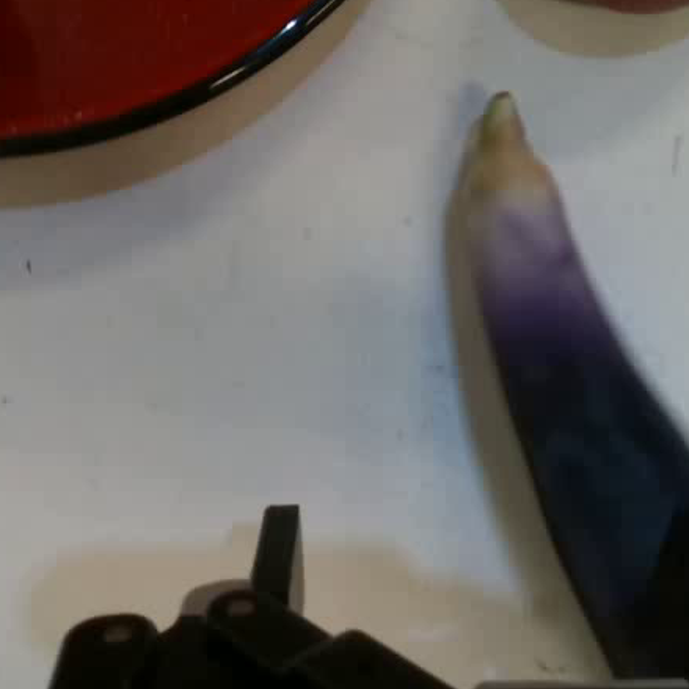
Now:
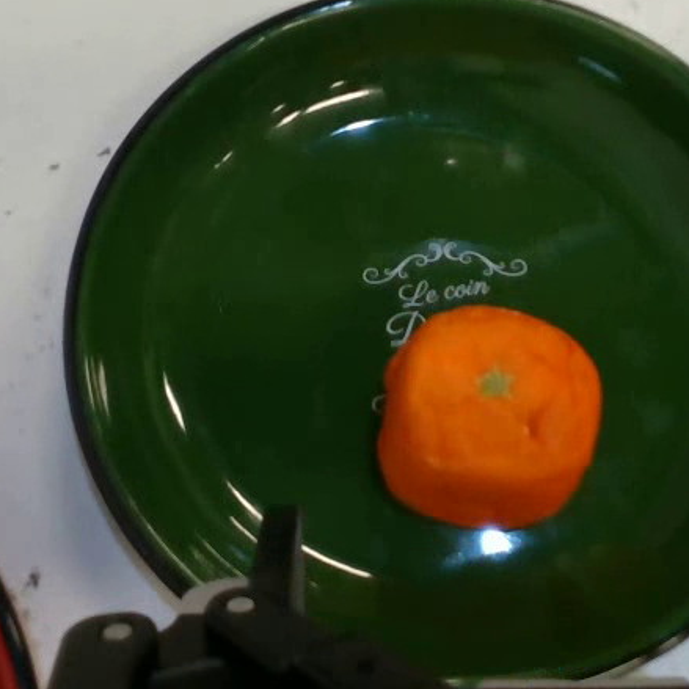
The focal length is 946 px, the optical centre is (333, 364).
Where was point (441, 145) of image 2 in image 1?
out of view
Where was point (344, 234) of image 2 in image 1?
out of view
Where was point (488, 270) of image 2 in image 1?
out of view
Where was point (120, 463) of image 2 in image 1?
out of view
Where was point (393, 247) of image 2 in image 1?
out of view
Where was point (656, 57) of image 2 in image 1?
out of view
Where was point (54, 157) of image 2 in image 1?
out of view
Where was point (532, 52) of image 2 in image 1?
out of view
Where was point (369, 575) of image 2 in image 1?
out of view
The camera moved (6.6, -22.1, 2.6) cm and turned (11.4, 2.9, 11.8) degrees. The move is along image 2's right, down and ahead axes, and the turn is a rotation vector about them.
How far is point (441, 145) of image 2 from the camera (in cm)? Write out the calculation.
In image 1: out of view, so can't triangulate
Depth by eye ≈ 33.0 cm
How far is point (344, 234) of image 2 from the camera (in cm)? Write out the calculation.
In image 1: out of view, so can't triangulate
Depth by eye ≈ 32.1 cm
